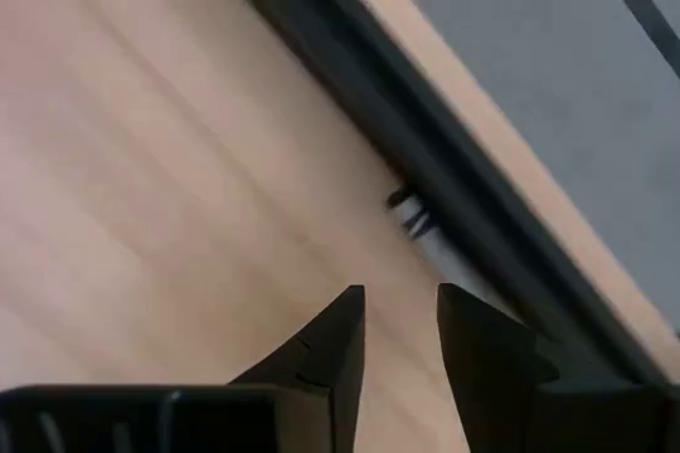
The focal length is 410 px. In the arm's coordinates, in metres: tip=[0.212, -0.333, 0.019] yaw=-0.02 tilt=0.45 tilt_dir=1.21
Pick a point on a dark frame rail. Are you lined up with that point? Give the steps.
Dark frame rail: pixel (472, 200)
Going straight down, the gripper lands at: (389, 290)
Gap right in the picture ≈ 0.021 m
Gap up in the picture ≈ 0.027 m
Picture right, in the arm's axes = (cos(yaw), sin(yaw)) = (cos(-0.02), sin(-0.02)) = (1.000, -0.020)
Picture up, in the arm's axes = (-sin(yaw), cos(yaw)) = (0.020, 1.000)
Move = gap right × picture right + gap up × picture up = 0.021 × (1.000, -0.020) + 0.027 × (0.020, 1.000) = (0.022, 0.027) m
Goal = tip + move = (0.212, -0.333) + (0.022, 0.027) = (0.234, -0.306) m
Length of the move = √(0.022² + 0.027²) = 0.035 m
Lined up (within 0.02 m)? 0.035 ≥ 0.02, so no
